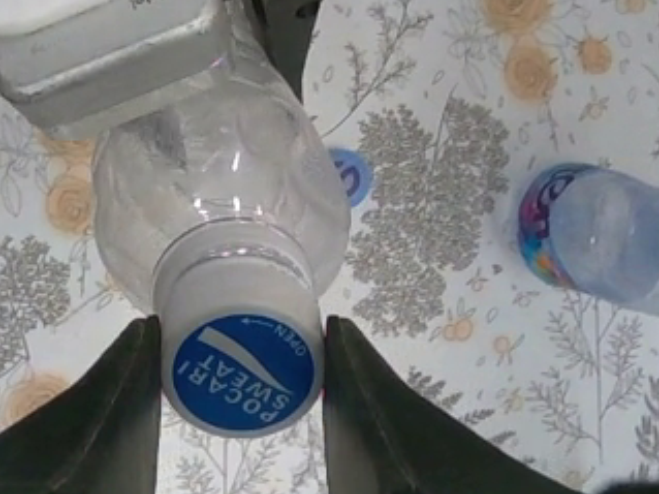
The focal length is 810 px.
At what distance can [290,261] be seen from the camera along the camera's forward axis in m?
0.148

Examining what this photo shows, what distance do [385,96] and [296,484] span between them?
209 mm

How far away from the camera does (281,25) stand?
228 millimetres

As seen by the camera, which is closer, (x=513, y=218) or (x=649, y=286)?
(x=649, y=286)

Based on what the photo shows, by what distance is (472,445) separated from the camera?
0.296 feet

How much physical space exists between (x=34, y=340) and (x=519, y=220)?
249mm

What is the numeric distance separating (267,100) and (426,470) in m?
0.111

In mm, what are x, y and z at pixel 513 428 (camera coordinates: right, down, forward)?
(99, 99, 456)

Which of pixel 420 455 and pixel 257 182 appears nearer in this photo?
pixel 420 455

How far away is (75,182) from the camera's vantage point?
392 millimetres

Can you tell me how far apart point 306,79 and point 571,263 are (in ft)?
0.516

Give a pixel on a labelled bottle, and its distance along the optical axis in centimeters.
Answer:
[624, 240], 34.3 centimeters

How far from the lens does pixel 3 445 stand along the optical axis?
0.280ft

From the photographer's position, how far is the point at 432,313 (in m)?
0.441

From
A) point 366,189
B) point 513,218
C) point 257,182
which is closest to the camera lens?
point 257,182

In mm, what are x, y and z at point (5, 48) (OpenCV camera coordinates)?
(-55, -33, 131)

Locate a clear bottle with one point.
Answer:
[211,193]

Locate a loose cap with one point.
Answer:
(350,174)

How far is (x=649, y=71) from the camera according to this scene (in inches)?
18.15

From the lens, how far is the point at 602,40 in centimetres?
45.3
